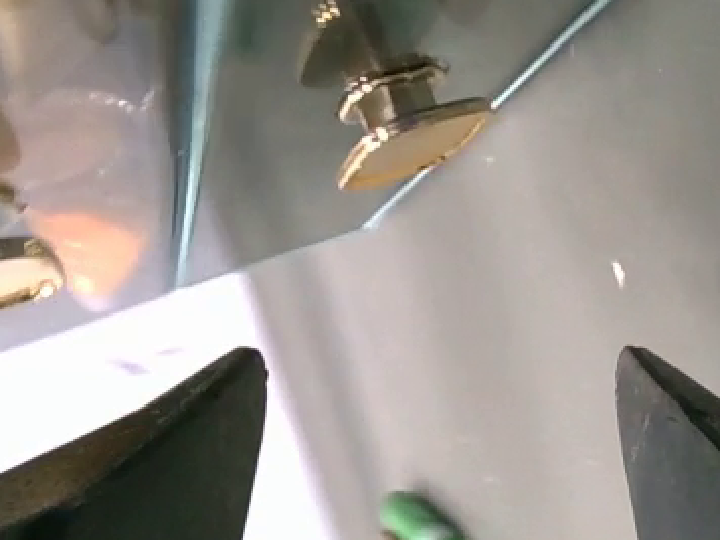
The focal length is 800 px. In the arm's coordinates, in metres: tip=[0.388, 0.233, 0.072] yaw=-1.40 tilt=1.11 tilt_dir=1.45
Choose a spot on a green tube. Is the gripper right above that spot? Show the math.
Green tube: pixel (409, 514)
Going straight down, the gripper lands at: (668, 281)
Offset right in the image ~ -0.129 m
Offset up in the image ~ -0.228 m
Image right, in the arm's axes = (cos(yaw), sin(yaw)) = (cos(-1.40), sin(-1.40)) = (0.170, -0.985)
Image up, in the arm's axes = (-sin(yaw), cos(yaw)) = (0.985, 0.170)
Move = offset right * image right + offset up * image up = -0.129 * (0.170, -0.985) + (-0.228) * (0.985, 0.170) = (-0.247, 0.088) m
New position = tip + move = (0.388, 0.233) + (-0.247, 0.088) = (0.141, 0.321) m
Length of the move = sqrt((-0.247)**2 + 0.088**2) = 0.262 m
Lined up (within 0.02 m)? 0.262 >= 0.02, so no
